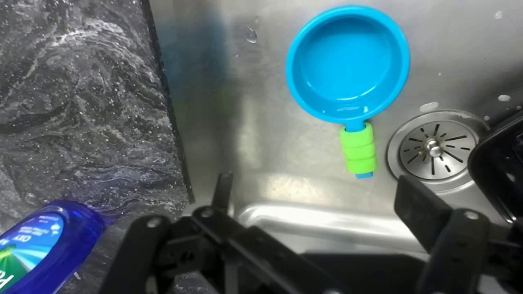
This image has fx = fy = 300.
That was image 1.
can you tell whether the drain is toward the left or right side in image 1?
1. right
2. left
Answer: 1
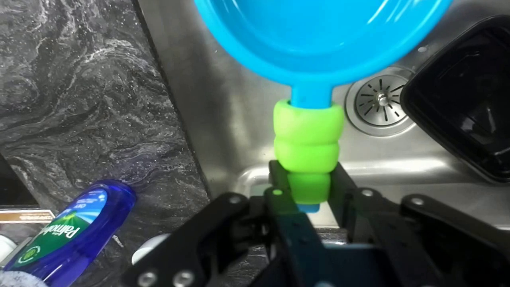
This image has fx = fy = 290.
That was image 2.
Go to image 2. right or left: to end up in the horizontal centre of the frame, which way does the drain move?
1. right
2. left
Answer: 2
